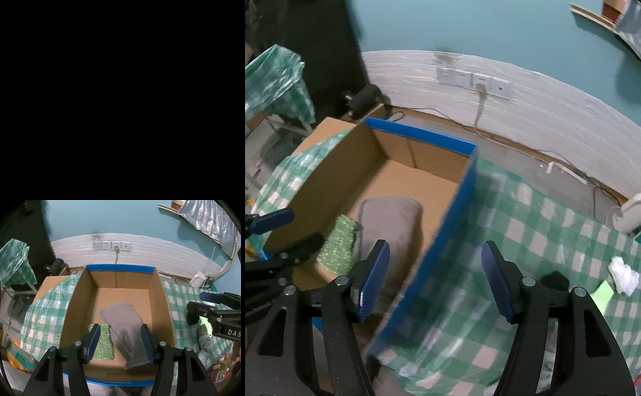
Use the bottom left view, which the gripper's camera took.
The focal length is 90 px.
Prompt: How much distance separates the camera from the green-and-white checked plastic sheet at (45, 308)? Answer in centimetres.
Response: 29.4

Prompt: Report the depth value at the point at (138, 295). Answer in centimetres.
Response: 34.1

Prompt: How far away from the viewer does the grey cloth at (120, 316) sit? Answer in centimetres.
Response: 27.0

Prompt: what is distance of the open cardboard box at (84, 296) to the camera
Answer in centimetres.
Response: 27.6

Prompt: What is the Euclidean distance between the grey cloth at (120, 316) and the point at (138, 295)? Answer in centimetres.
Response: 11.9

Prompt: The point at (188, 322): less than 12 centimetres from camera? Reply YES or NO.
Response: NO.

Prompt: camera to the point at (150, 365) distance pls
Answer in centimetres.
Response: 21.1

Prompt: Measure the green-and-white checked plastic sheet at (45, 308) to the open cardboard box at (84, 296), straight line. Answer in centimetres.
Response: 20.6

